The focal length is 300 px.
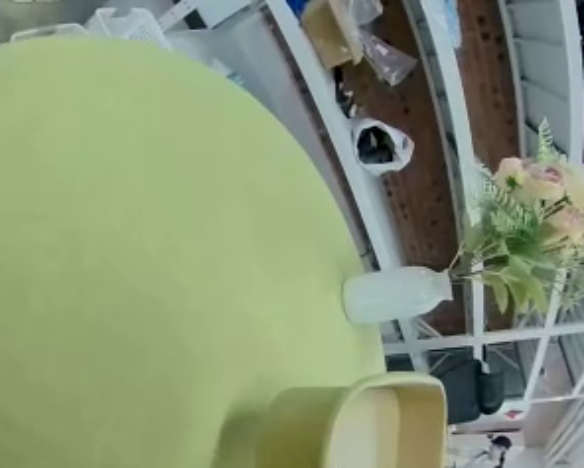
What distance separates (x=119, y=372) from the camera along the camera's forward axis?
0.111 m

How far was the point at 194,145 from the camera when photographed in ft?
0.679

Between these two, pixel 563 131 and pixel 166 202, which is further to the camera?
pixel 563 131

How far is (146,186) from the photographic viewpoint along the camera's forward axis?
0.532 feet

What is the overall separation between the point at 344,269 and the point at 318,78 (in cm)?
93.0

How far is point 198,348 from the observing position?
15.5 centimetres

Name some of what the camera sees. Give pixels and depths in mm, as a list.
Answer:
- flowers (541, 232): 243 mm

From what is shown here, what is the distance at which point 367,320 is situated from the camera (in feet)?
1.192

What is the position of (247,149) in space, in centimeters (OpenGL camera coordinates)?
(-3.8, 7.3, -26.8)

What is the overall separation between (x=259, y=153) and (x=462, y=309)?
2.669 meters

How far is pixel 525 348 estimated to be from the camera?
1957 mm

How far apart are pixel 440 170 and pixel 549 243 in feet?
5.893

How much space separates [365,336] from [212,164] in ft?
1.104

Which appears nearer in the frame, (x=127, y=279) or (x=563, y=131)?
(x=127, y=279)

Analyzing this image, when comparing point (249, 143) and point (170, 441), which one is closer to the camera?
point (170, 441)

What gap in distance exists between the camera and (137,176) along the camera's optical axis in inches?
6.22

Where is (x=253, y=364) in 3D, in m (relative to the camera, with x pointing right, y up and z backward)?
(-0.028, -0.087, -0.190)

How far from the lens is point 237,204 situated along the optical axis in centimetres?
23.2
